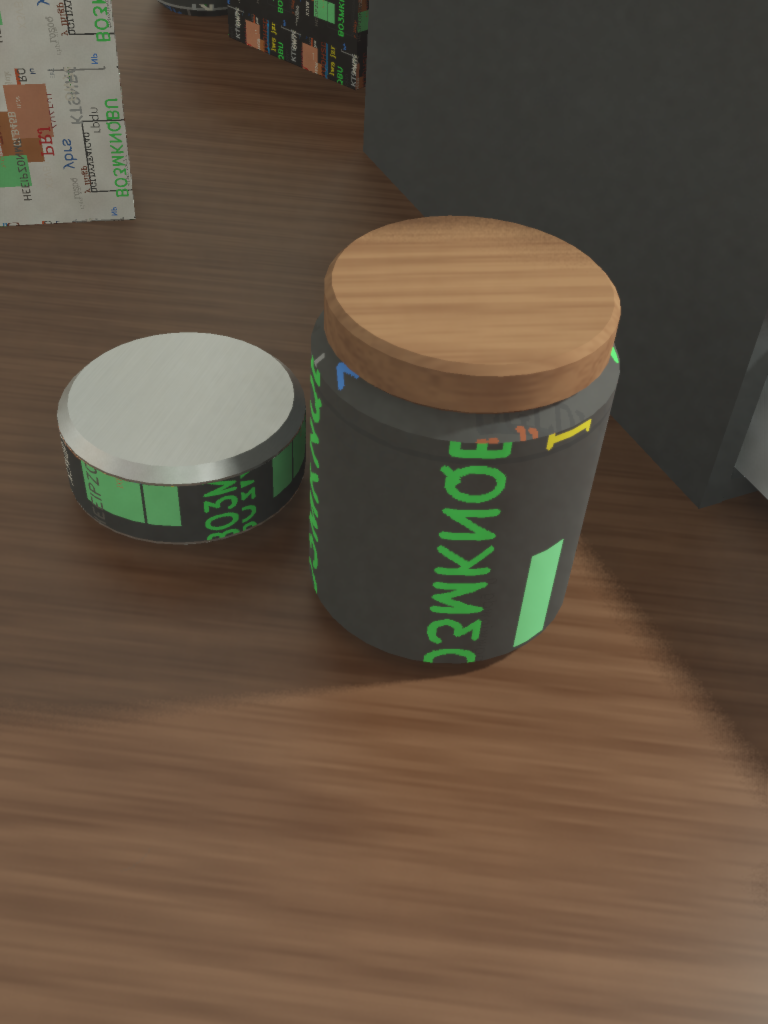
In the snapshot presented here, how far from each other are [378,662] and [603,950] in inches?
4.18

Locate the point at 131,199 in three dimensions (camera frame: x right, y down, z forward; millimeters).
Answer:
(-123, -153, 520)

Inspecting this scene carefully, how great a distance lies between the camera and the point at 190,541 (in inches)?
14.05

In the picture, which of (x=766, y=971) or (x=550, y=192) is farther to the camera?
(x=550, y=192)

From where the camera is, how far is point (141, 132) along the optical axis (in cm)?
60.3

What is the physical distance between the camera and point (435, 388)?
259 mm

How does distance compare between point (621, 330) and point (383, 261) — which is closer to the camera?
point (383, 261)

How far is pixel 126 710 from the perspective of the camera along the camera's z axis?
0.312 metres

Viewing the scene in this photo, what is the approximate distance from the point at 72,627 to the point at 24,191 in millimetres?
266

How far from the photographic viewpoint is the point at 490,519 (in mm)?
283

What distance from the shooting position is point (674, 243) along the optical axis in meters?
0.367

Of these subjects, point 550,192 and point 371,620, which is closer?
point 371,620

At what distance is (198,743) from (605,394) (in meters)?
0.150

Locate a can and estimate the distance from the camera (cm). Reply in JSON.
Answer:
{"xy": [183, 437], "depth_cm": 35.0}

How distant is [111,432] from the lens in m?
0.350

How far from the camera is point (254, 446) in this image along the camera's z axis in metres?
0.349

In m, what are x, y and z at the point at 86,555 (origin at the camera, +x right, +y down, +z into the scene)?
(-0.100, 0.015, 0.357)

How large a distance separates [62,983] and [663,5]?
335 mm
